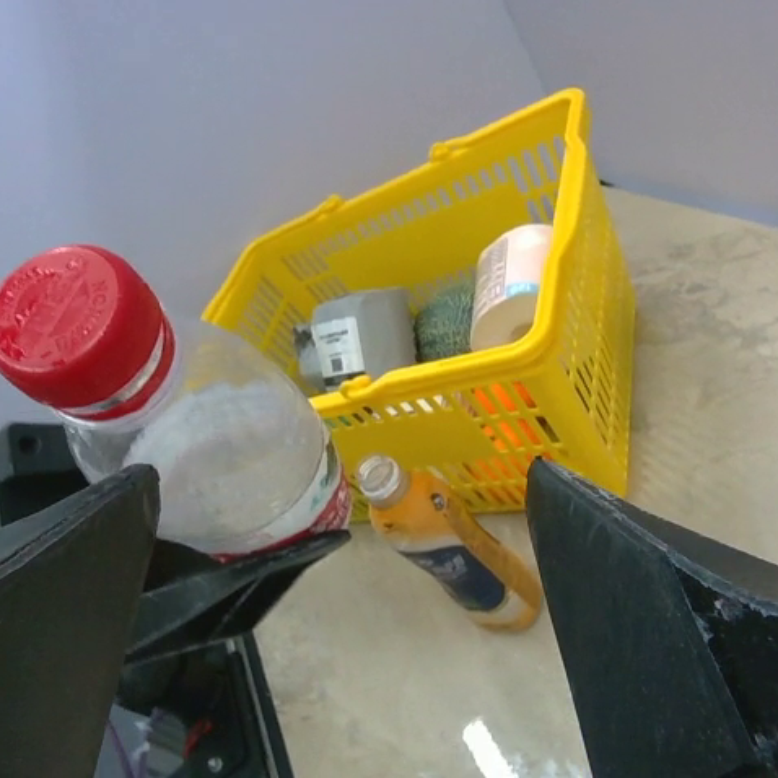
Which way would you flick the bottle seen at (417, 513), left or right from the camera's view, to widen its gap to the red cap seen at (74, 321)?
Right.

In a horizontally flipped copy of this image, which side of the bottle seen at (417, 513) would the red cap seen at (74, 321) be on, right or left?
Right.

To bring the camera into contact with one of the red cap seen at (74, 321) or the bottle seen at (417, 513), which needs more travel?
The bottle.

